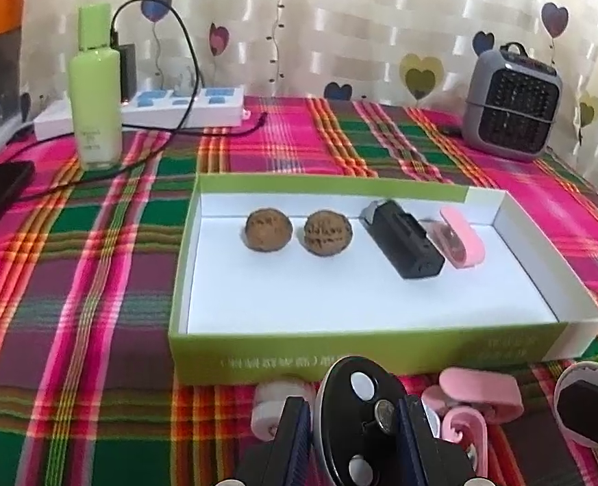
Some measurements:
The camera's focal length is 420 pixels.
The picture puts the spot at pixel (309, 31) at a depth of 53.7 cm.
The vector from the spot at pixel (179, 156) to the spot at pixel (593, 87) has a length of 70.6 cm.
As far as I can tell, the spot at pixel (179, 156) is 38.4 cm from the camera.
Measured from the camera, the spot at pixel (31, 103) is 50.0 cm away.
